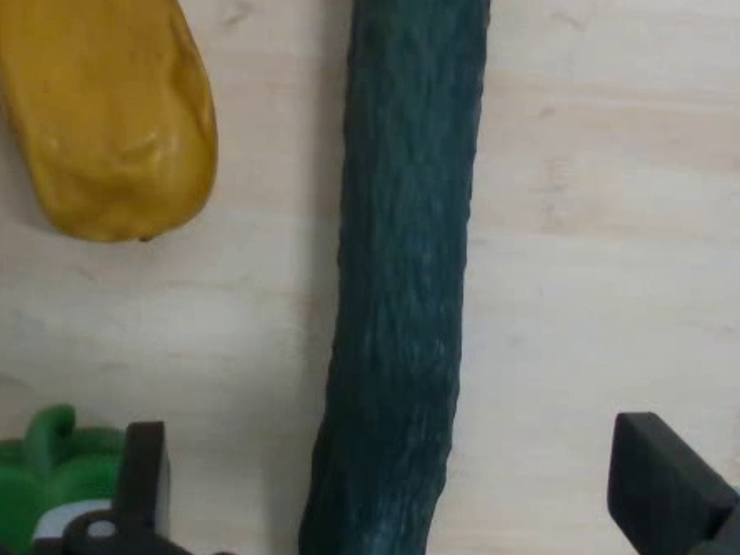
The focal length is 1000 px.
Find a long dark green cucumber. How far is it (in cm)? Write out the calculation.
Location: (419, 24)
Edge pixels: (341, 267), (462, 278)
Size in the image = sqrt((462 - 341)**2 + (278 - 267)**2) = 121 px
Physical size ~ 3.2 cm
Depth = focal length * physical size / size in the image = 1000 * 3.2 / 121 = 26.4 cm
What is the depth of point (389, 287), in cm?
26.6
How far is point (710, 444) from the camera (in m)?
0.302
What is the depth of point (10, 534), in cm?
23.2
